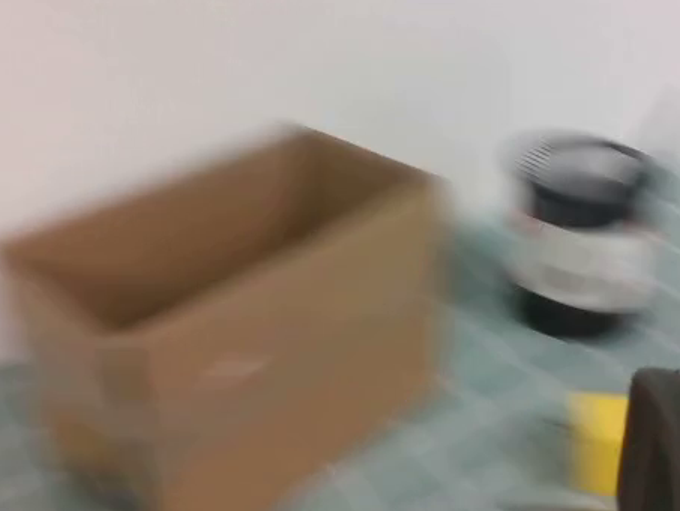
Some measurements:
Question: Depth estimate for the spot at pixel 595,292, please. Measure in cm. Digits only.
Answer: 56.4

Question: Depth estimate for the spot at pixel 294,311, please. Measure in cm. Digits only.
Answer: 40.4

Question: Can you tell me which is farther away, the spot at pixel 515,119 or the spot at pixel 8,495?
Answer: spot at pixel 515,119

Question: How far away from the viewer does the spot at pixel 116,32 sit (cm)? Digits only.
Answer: 53.1

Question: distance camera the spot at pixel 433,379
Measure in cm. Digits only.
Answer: 52.1

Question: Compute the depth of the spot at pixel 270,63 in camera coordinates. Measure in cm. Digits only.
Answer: 58.3

